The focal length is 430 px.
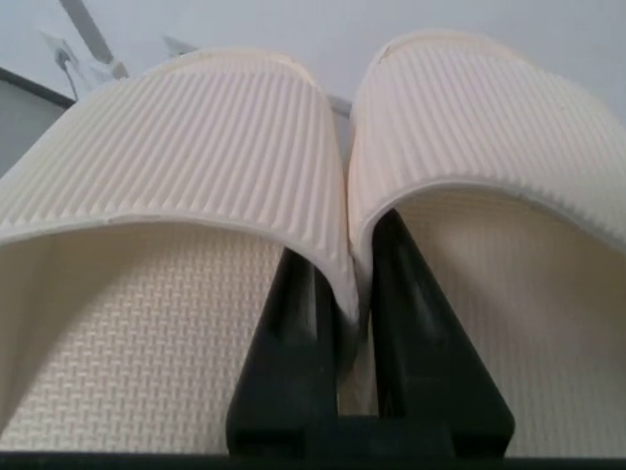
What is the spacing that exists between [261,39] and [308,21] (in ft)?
0.117

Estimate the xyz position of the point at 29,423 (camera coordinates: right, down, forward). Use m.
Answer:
(-0.073, 0.049, 0.110)

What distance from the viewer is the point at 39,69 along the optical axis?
4.088 feet

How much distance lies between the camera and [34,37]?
1.093m

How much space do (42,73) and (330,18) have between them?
50.93 inches

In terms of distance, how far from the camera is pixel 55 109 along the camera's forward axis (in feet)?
4.500

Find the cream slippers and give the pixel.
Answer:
(162, 195)

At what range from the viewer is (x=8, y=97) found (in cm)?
140.3

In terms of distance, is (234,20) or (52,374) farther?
(234,20)

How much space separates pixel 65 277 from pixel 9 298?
15 mm

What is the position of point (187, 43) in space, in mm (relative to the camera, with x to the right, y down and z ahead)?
(-90, -136, 303)

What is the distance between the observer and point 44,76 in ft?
4.131

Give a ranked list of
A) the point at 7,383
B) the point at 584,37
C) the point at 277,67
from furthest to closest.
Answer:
1. the point at 584,37
2. the point at 277,67
3. the point at 7,383

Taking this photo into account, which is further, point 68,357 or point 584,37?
point 584,37

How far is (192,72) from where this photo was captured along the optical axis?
0.162m

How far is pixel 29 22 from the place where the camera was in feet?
3.433

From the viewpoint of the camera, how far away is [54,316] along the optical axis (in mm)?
127

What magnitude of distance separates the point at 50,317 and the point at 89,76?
120.1 cm
